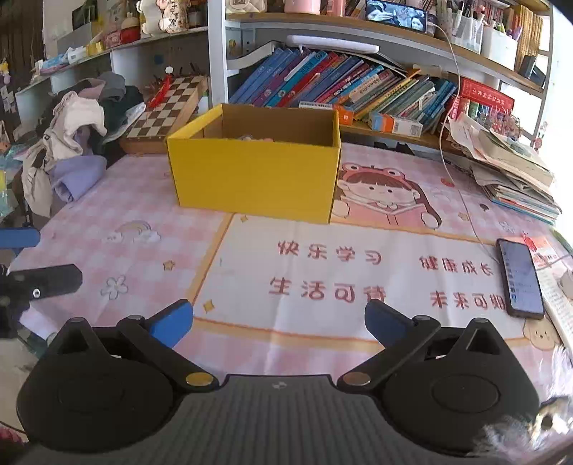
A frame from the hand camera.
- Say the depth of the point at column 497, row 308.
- 26.1cm
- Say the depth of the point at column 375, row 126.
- 62.0cm
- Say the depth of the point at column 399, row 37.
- 50.0cm
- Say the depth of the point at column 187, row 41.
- 76.1cm
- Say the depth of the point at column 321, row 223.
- 38.3cm
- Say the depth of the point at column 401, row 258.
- 33.4cm
